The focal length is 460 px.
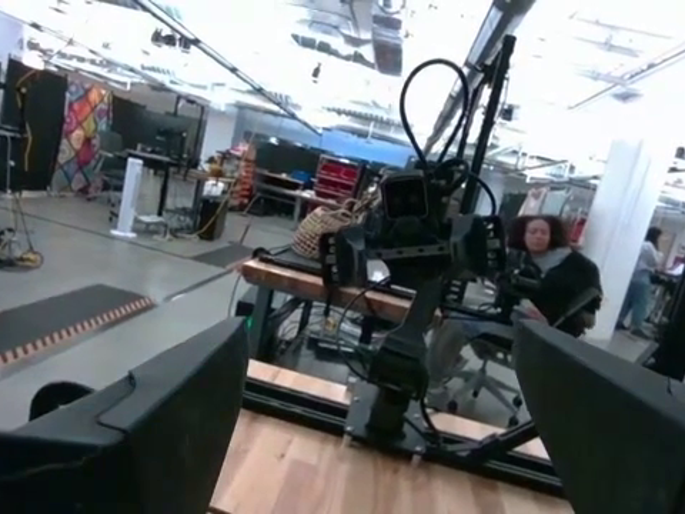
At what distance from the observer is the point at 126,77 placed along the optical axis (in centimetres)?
574.8

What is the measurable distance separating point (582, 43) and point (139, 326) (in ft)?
13.83

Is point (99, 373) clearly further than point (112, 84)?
No

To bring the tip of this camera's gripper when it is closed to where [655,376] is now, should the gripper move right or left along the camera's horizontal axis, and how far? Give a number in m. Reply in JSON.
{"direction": "right", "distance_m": 0.040}

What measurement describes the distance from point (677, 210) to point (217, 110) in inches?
203.29

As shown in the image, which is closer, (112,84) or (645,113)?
(645,113)

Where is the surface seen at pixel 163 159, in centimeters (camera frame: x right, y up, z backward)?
(-213.8, 116.7, -554.1)

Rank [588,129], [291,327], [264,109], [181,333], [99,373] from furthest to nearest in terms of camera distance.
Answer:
[264,109], [588,129], [181,333], [291,327], [99,373]

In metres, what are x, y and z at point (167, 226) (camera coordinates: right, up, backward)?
(-2.085, 0.365, -5.537)

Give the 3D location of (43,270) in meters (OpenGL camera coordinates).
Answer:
(-2.363, -0.108, -3.653)

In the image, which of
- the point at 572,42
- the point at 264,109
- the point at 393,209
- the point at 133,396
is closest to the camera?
the point at 133,396

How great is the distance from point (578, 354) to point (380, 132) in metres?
5.56

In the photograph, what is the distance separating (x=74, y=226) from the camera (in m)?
5.15

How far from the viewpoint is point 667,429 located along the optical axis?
0.06 meters

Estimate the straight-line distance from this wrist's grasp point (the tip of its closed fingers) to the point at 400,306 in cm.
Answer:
158.2

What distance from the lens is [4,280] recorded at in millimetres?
3246

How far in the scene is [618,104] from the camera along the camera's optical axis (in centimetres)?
443.4

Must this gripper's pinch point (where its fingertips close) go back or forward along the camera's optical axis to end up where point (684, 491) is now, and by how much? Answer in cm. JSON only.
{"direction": "back", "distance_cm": 4.9}

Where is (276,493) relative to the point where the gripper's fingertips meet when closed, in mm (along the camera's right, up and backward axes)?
(-91, -264, -442)

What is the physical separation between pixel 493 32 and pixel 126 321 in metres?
2.88

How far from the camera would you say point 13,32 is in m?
4.71

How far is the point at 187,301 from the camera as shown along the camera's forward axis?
372.1 centimetres

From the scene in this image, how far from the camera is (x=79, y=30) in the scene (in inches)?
214.48

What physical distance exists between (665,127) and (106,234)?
18.710 feet

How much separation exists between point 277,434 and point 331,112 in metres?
5.21

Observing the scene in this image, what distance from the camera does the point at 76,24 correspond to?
5413 mm

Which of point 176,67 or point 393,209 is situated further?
point 176,67
